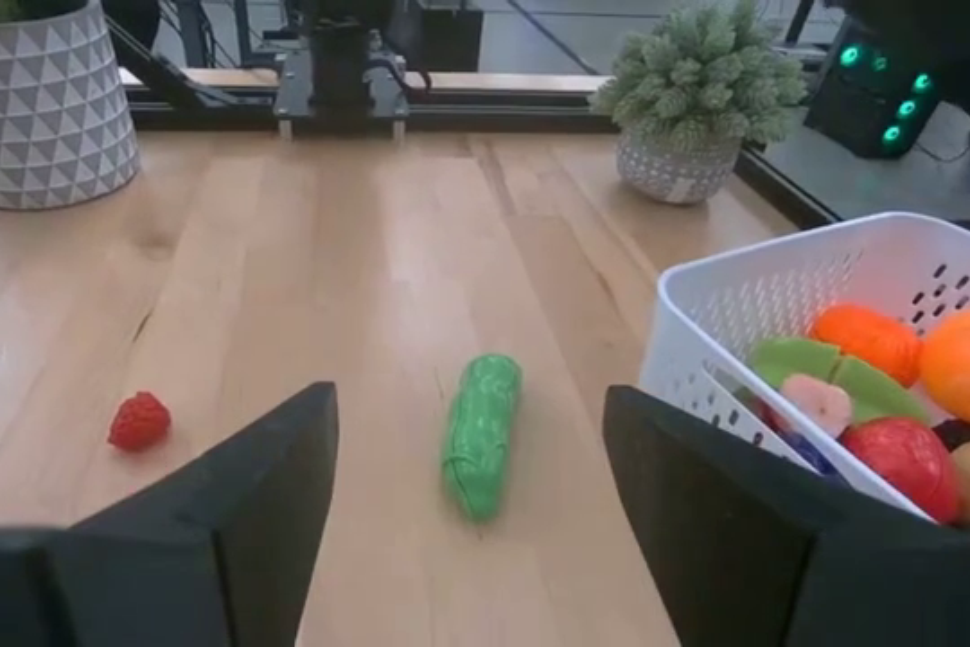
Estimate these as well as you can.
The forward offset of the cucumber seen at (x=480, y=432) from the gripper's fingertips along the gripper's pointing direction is 12.8 centimeters.
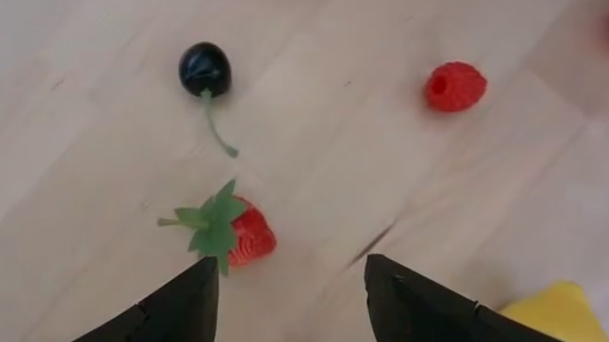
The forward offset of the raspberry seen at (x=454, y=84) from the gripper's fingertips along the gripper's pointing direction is 8.6 centimeters.
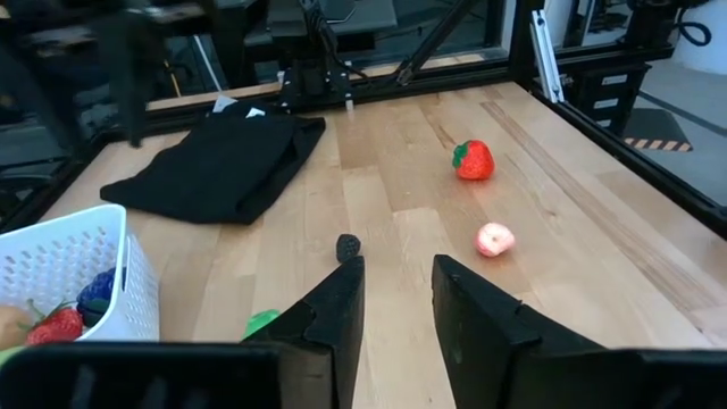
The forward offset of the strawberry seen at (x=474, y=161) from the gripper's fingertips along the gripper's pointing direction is 30.5 centimeters.
